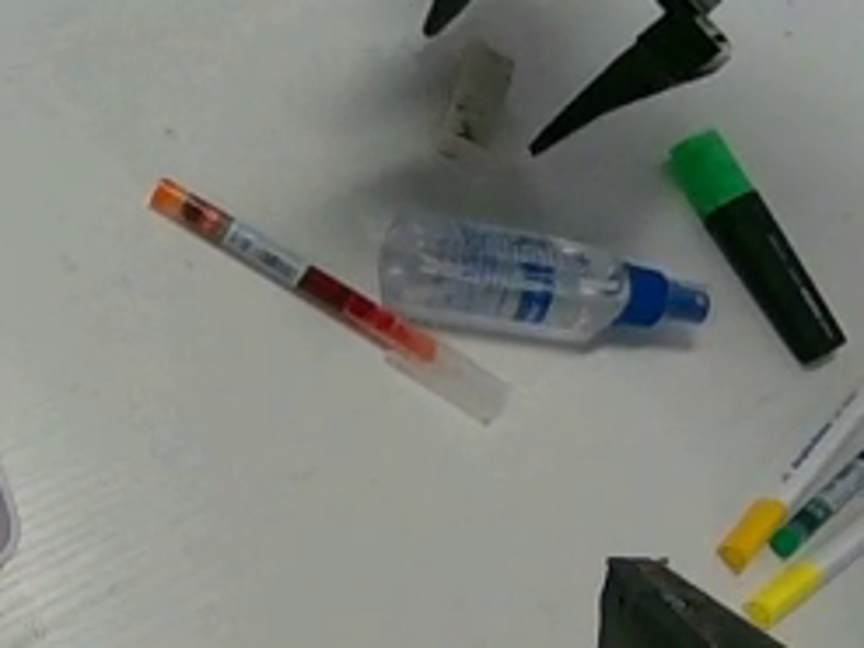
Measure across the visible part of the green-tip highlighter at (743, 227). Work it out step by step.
True size ≈ 10.4 cm
Edge pixels: (688, 142), (827, 357)
Size in the image = √((827 − 688)² + (357 − 142)²) = 256 px
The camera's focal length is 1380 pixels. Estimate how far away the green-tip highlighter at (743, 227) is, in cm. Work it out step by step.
Depth = focal length × true size ÷ size in the image = 1380 × 10.4 ÷ 256 = 56.1 cm
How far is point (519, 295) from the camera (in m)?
0.49
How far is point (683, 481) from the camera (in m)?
0.51
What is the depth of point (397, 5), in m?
0.56
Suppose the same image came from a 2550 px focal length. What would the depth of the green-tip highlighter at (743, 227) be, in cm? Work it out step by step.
Depth = focal length × true size ÷ size in the image = 2550 × 10.4 ÷ 256 = 103.6 cm
